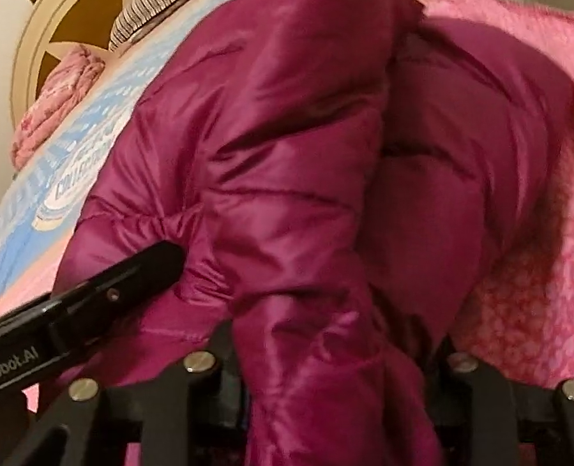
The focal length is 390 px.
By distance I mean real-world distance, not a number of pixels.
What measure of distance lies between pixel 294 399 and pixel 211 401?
0.021 metres

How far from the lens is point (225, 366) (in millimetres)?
82

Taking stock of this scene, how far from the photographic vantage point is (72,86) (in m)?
1.347

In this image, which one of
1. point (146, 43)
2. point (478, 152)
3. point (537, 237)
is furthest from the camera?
point (146, 43)

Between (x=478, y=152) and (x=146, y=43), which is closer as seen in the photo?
(x=478, y=152)

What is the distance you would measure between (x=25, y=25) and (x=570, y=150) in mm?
2156

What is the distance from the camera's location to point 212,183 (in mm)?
89

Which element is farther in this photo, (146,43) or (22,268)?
(146,43)

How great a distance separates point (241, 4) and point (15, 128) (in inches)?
88.92

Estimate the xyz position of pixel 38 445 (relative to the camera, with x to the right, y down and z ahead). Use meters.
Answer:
(-0.049, 0.042, 0.057)

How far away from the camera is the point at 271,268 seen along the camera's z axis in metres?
0.078

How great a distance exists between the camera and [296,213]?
0.079 meters

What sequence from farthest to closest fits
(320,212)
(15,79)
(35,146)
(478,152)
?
(15,79)
(35,146)
(478,152)
(320,212)

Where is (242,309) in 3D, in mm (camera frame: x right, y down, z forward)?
(-9, 16, 81)

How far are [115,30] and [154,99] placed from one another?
5.049 feet

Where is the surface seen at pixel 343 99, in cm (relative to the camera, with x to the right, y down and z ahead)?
(1.3, -3.0, 8.6)

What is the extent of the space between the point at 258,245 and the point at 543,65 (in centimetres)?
12.9

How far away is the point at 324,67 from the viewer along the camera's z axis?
3.25 inches

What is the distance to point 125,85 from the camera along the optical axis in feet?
2.832

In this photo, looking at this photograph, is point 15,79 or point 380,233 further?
point 15,79

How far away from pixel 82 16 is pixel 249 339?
1.983m

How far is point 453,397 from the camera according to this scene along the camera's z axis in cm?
7.3

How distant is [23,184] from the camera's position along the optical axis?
1.098 meters
